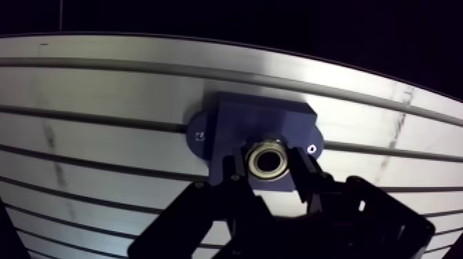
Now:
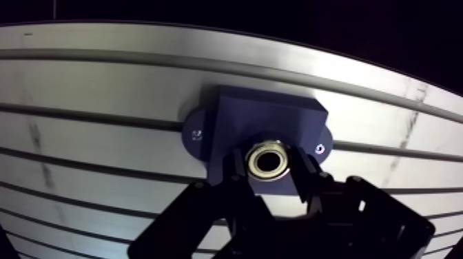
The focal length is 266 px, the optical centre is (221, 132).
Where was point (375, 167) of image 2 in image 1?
[365, 166]
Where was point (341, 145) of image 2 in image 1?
[332, 145]
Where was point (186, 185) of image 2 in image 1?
[187, 184]
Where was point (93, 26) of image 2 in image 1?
[104, 38]
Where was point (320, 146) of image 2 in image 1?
[312, 146]
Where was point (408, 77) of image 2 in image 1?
[395, 81]
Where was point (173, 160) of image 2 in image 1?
[177, 159]
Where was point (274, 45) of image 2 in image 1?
[266, 55]
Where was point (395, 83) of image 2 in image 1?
[382, 86]
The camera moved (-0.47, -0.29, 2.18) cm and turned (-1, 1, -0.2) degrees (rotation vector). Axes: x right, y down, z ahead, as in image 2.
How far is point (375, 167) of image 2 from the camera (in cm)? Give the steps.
Same point in image 1: (365, 166)
Lens distortion: too large to triangulate
Estimated depth ~ 22.6 cm
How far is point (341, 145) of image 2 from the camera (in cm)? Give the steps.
Same point in image 1: (332, 145)
Lens distortion: too large to triangulate
Estimated depth ~ 21.7 cm
